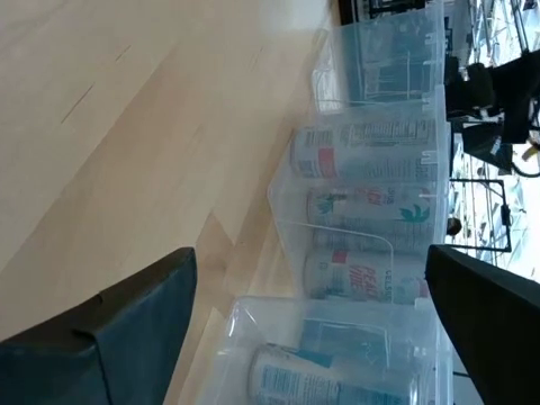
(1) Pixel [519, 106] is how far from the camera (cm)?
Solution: 47.0 cm
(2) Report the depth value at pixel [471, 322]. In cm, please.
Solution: 8.6 cm
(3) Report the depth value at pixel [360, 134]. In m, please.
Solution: 0.345 m
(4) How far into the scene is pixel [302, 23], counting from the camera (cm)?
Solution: 40.6 cm
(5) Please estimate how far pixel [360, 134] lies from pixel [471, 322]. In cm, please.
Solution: 27.8 cm
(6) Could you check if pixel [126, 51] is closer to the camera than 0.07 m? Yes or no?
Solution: no
